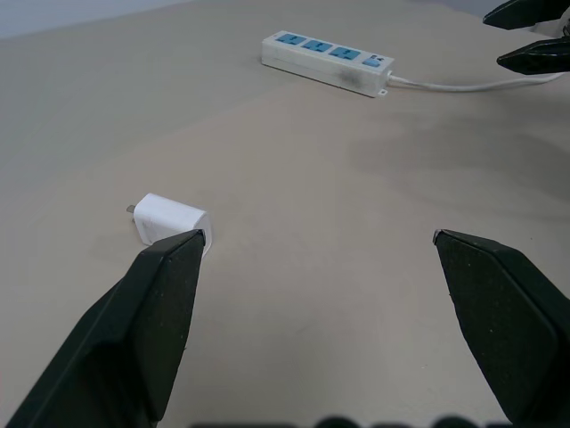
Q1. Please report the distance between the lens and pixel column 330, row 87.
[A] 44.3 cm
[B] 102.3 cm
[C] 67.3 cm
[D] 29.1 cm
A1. A

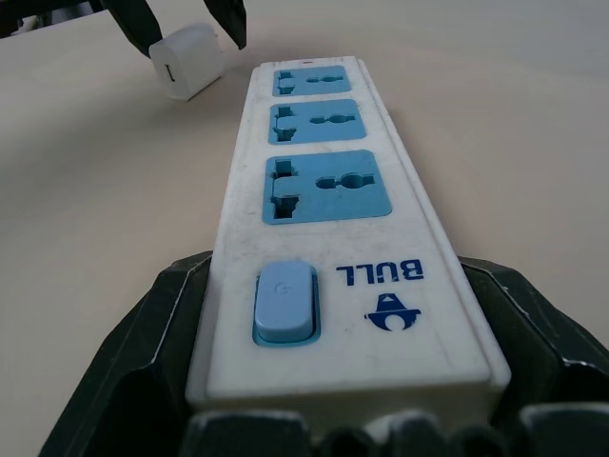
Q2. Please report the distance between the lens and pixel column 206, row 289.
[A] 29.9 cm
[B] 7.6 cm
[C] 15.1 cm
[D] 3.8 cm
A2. B

